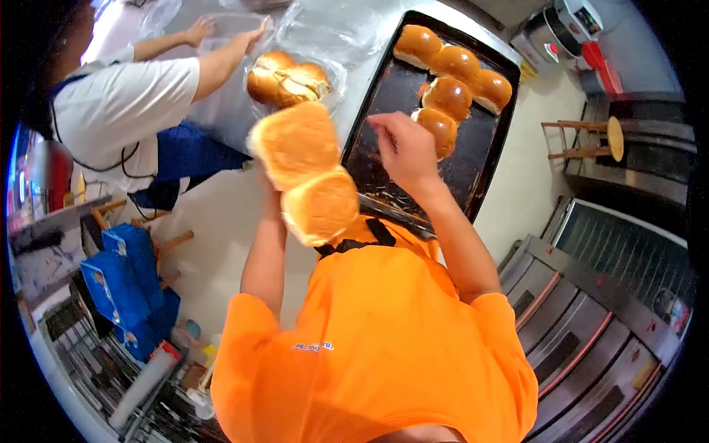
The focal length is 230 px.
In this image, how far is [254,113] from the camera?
1.790ft

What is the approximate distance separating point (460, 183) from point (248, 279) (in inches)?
23.21

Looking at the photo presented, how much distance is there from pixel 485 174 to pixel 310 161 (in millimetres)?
502

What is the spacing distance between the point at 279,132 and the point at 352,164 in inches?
13.04

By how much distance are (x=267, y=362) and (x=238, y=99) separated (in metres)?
0.767

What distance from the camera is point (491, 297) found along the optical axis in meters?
0.347

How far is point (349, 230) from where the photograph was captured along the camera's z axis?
536 mm

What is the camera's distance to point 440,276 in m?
0.433

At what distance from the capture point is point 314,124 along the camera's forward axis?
1.035 ft

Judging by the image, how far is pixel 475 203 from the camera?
59.5cm

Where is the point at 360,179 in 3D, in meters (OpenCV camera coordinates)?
(0.009, -0.104, 0.615)

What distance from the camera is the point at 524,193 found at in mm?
2095

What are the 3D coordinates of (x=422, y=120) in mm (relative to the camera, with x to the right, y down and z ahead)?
(163, -238, 509)

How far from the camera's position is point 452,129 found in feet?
1.638

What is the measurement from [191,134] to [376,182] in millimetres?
654

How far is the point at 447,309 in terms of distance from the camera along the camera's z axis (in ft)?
1.047

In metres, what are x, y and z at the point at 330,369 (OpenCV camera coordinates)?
(-0.027, 0.154, 0.194)
